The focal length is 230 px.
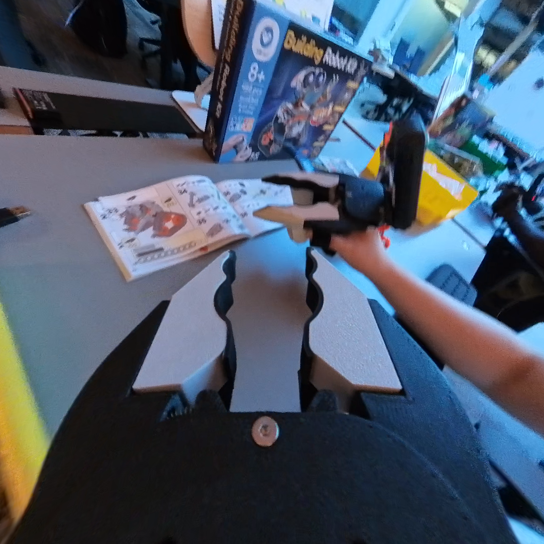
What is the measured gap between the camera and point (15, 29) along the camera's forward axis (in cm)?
108.4

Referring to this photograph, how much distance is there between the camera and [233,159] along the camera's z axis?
46.0 cm

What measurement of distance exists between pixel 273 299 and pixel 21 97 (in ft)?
1.519

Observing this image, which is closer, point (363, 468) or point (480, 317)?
point (363, 468)

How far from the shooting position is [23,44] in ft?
3.852

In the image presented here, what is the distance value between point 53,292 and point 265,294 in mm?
227

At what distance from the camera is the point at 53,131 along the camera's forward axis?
0.342 meters

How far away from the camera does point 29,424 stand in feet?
0.488

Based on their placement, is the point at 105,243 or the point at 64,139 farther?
the point at 64,139

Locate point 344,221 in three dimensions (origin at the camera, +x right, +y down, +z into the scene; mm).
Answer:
(83, -58, 262)

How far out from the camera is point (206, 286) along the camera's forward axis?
3.95 inches

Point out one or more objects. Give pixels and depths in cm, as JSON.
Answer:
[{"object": "bare grey table", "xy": [73, 176], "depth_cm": 30.4}]

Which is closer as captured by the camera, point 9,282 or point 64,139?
point 9,282

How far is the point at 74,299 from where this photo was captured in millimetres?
228

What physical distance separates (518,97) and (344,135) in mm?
3540

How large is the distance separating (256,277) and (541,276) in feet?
4.146

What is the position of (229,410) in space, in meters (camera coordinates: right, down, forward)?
(-0.042, 0.138, 0.227)

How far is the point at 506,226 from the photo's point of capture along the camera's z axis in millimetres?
936
